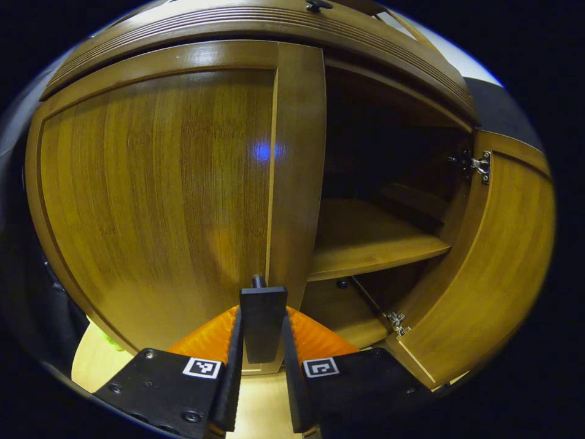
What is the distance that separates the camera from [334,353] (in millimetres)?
75

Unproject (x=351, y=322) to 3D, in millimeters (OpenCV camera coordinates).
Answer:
(139, 253, 366)

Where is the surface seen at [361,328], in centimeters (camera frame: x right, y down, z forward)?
(16.0, 26.2, 34.5)

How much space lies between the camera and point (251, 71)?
0.314 feet

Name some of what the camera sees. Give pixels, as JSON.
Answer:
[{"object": "shelf", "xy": [368, 240]}]

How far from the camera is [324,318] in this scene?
1.242ft

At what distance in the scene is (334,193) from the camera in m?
0.477

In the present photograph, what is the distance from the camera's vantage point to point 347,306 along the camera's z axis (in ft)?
1.381

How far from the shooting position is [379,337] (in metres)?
0.320

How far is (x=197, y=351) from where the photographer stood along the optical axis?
70 mm

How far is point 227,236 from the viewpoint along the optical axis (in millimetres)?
143
